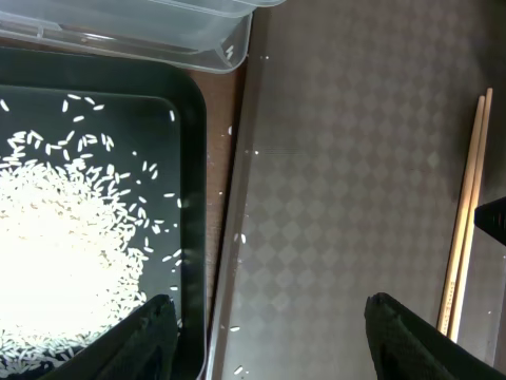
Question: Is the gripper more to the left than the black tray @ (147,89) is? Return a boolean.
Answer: False

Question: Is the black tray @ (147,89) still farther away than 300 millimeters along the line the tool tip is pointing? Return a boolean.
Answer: False

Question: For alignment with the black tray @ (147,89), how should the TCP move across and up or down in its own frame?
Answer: 75 millimeters to the left, 36 millimeters up

